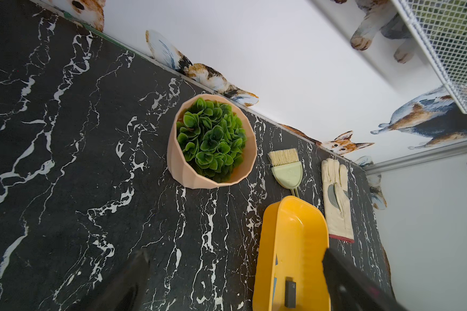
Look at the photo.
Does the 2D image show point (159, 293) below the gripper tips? yes
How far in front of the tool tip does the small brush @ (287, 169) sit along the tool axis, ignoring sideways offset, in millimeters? about 364 mm
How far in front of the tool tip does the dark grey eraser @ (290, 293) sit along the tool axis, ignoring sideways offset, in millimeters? about 152 mm
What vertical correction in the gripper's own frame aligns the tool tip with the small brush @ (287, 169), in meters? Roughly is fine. 0.17 m down
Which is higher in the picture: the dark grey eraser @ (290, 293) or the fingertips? the fingertips
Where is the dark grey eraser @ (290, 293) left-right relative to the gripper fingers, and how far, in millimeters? 110 mm to the right
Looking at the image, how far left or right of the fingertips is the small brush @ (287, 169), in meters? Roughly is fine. 0.14 m to the right
